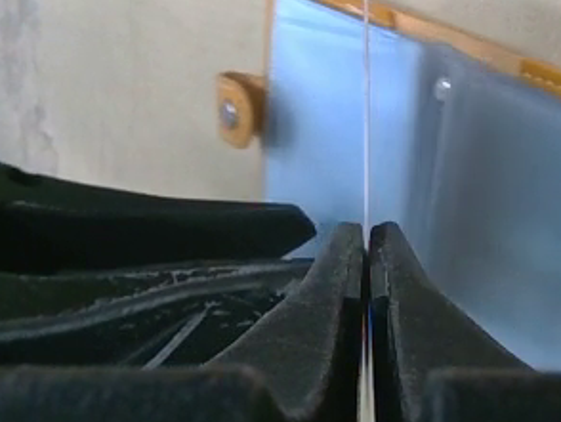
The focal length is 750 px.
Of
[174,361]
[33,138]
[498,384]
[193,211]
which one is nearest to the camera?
[498,384]

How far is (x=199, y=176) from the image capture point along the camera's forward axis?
0.320 meters

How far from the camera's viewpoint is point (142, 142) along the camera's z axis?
0.364 meters

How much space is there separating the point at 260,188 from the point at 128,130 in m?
0.121

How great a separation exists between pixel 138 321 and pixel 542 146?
4.00 inches

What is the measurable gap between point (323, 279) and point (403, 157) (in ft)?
0.292

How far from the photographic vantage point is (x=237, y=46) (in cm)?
26.9

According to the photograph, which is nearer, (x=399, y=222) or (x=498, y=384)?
(x=498, y=384)

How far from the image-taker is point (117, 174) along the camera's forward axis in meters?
0.402

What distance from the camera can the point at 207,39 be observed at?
28.6cm

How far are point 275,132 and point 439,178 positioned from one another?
0.072m

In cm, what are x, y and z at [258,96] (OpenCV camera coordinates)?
(-0.7, -3.6, 23.7)

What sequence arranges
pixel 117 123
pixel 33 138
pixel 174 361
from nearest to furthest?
1. pixel 174 361
2. pixel 117 123
3. pixel 33 138

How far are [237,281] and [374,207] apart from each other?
1.69 inches

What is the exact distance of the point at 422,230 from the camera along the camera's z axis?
193mm

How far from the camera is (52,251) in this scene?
0.208 m

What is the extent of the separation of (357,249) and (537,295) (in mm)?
55

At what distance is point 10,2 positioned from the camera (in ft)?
1.649

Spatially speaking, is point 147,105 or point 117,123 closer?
point 147,105

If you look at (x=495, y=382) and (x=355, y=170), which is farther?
(x=355, y=170)

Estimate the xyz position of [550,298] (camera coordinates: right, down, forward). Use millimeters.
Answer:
(58, 19, 157)

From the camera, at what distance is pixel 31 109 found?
514 mm

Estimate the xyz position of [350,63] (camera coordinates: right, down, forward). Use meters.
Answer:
(0.019, -0.040, 0.200)
